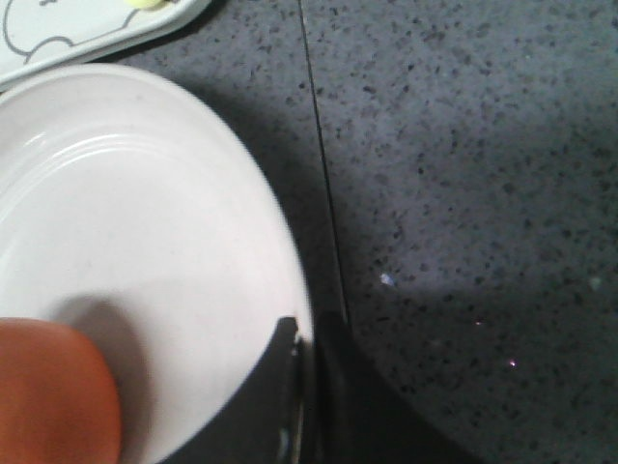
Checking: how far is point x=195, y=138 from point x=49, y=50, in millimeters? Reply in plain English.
Roughly 111 mm.
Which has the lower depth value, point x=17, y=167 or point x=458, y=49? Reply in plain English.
The closer one is point x=458, y=49.
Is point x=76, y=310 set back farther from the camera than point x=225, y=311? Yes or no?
Yes.
